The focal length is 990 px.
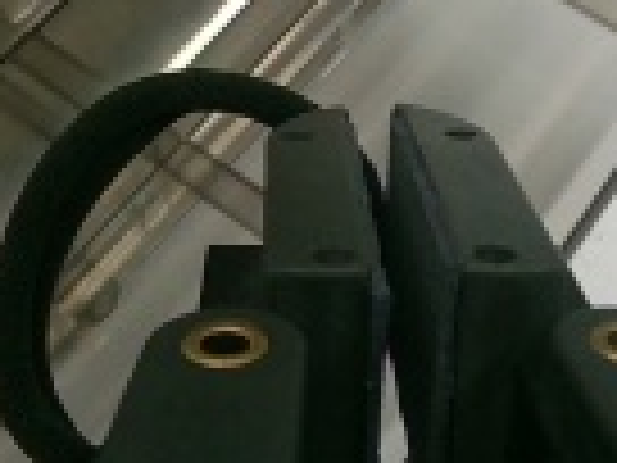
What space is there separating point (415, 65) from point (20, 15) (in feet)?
0.348

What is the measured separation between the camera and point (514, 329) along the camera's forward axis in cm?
8.2

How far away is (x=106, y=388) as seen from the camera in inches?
7.50

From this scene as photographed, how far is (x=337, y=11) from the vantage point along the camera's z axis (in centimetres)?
21.4

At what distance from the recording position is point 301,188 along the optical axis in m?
0.097

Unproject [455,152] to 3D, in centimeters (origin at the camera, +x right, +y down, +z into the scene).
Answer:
(1.5, -0.8, 10.2)

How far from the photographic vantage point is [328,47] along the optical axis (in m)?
0.220

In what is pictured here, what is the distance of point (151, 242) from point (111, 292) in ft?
0.044

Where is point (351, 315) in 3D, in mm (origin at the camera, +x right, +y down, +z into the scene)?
(4, 7, 83)

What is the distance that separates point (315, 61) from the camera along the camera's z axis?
21.8 centimetres

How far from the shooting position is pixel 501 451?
0.085 metres

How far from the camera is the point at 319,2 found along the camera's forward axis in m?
0.205

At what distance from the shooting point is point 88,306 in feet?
0.635

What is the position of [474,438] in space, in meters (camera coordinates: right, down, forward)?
(0.014, 0.018, 0.085)
